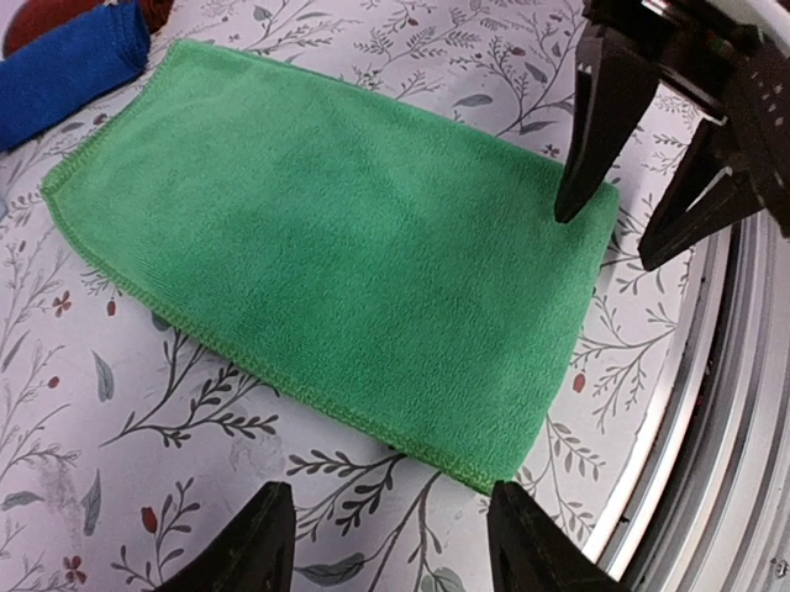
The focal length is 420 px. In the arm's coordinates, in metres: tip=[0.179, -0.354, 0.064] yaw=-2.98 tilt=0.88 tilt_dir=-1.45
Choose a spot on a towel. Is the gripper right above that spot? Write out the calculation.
Towel: at (365, 249)
Where the gripper would land: (386, 493)
Error right in the picture: about -0.009 m
Error up in the picture: about 0.095 m
Picture right, in the arm's axes = (cos(yaw), sin(yaw)) = (cos(-2.98), sin(-2.98)) = (-0.987, -0.161)
Picture up, in the arm's axes = (-sin(yaw), cos(yaw)) = (0.161, -0.987)
Move = error right * picture right + error up * picture up = -0.009 * (-0.987, -0.161) + 0.095 * (0.161, -0.987) = (0.024, -0.092) m
Goal = tip + move = (0.179, -0.354) + (0.024, -0.092) = (0.203, -0.446) m
Length of the move = sqrt(0.024^2 + (-0.092)^2) = 0.095 m
Lined up (within 0.02 m)? 0.095 >= 0.02, so no
